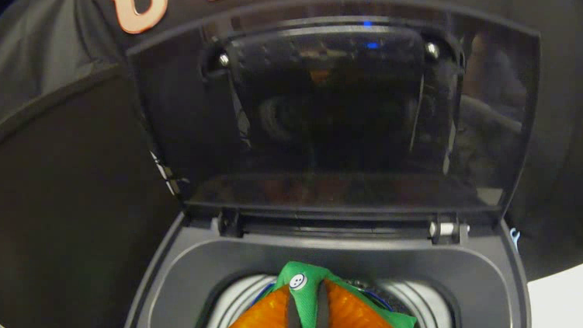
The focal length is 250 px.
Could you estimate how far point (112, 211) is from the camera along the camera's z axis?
228 millimetres

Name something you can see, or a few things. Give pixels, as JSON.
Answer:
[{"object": "top-loading washing machine", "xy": [170, 284]}, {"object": "pale drum", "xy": [230, 306]}, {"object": "dark see-through lid", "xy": [341, 112]}, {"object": "green garment", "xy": [302, 281]}]

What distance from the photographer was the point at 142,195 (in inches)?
10.67

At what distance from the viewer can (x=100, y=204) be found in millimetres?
214

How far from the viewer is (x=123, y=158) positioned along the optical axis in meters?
0.245

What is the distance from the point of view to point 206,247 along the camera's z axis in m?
0.263

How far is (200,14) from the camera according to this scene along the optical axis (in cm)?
58.6

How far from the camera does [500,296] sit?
144 millimetres

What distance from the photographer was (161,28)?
63.0cm
